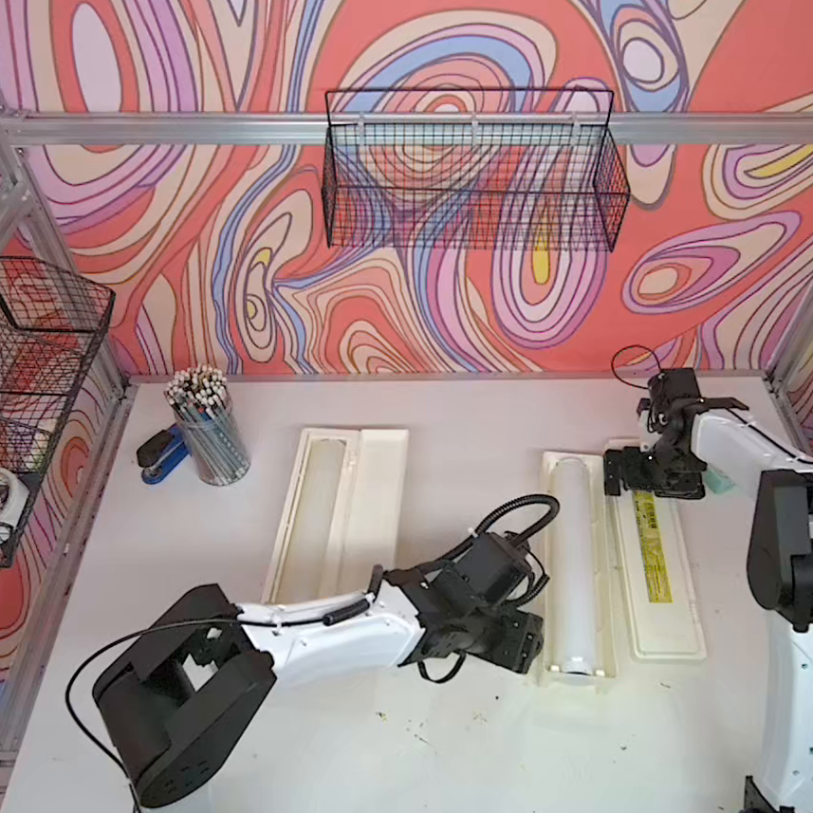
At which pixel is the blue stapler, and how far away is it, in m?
(159, 455), 1.071 m
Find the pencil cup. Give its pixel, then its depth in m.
(198, 396), 0.950 m
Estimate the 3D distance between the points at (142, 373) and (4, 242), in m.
0.392
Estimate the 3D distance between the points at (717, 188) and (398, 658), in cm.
81.7
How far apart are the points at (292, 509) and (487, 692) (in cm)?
35.4
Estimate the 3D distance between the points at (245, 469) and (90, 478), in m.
0.274
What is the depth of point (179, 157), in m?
0.963
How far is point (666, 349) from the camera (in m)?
1.236
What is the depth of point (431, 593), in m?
0.660
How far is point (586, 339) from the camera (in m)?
1.212
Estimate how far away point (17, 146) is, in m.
0.907
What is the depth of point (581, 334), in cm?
120.6
